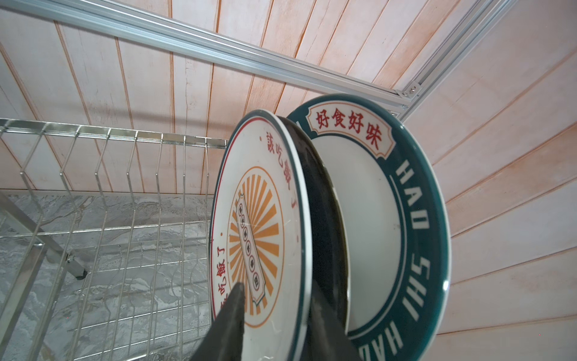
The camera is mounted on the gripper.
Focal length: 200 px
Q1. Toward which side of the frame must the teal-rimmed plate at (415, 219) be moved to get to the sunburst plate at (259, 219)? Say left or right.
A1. left

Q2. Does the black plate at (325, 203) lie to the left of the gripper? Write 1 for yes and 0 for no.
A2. 0

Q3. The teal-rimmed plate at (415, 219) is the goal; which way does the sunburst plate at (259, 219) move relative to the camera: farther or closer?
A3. closer

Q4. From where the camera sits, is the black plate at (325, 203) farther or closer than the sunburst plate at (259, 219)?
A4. closer

